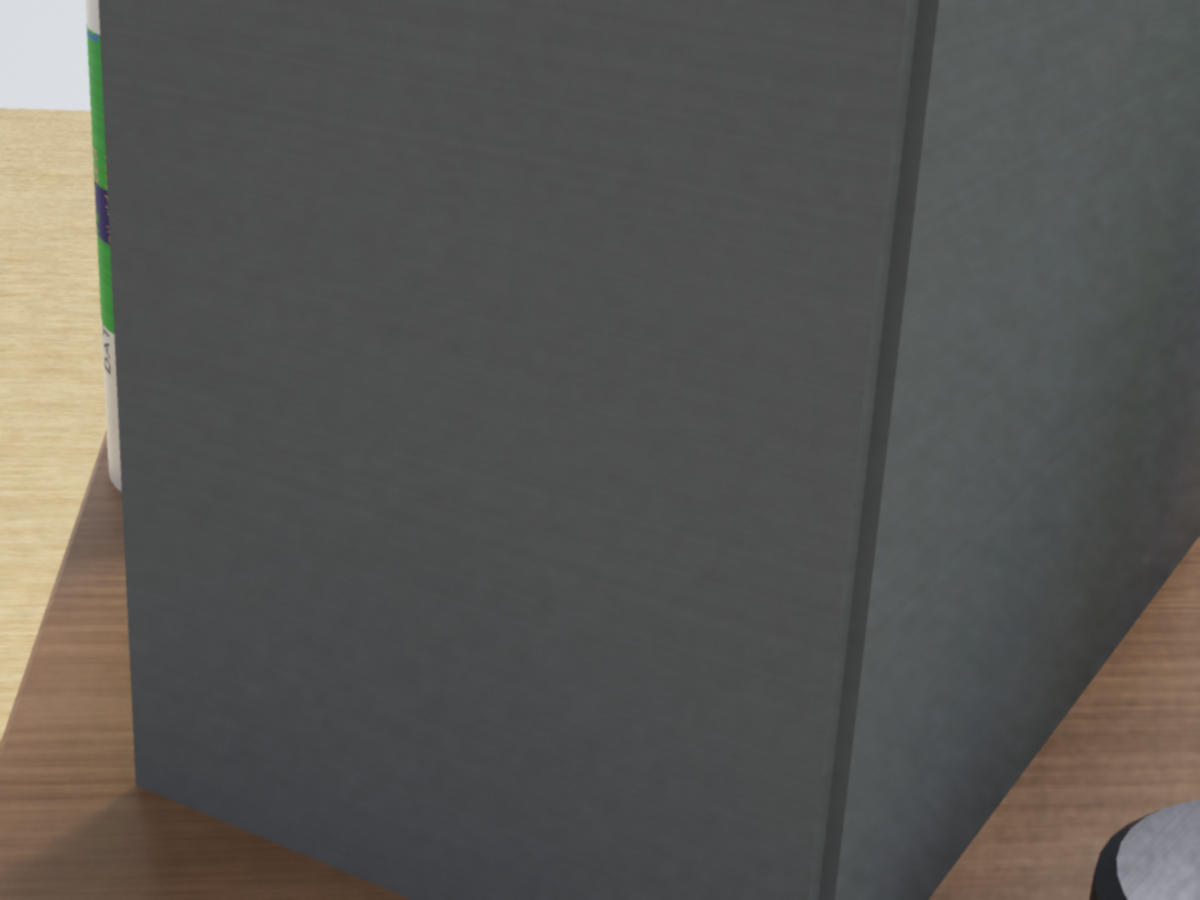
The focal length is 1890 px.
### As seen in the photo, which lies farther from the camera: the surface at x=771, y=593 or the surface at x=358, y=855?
The surface at x=358, y=855

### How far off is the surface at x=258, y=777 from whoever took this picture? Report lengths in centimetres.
45.2 centimeters

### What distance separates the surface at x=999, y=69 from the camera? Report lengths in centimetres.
35.2 centimeters

